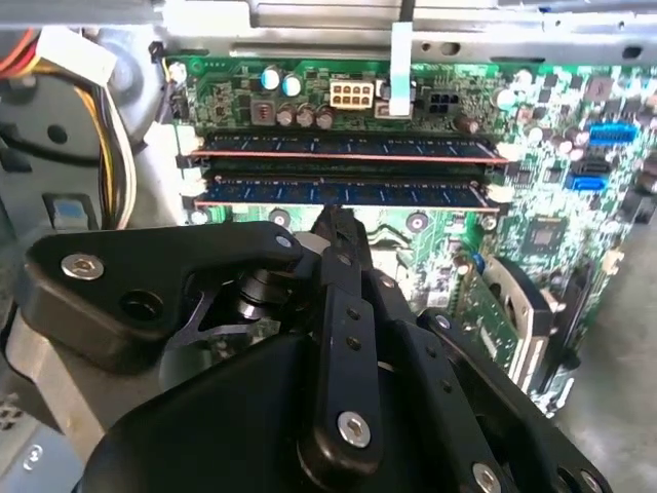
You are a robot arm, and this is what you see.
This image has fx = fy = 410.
the surface at 545,410 distance from lens (cm) ... 29
the surface at 206,459 depth (from camera) (cm) ... 5
the surface at 524,435–the surface at 468,323 distance (cm) ... 14
the surface at 269,74/the surface at 468,323 farther from lens ... surface at 468,323
the surface at 524,435 distance from viewpoint (cm) ... 8
direct distance the surface at 614,124–the surface at 545,410 (cm) ... 21
measured depth of the surface at 614,124 (cm) ... 19
range to the surface at 233,131 (cm) ... 19
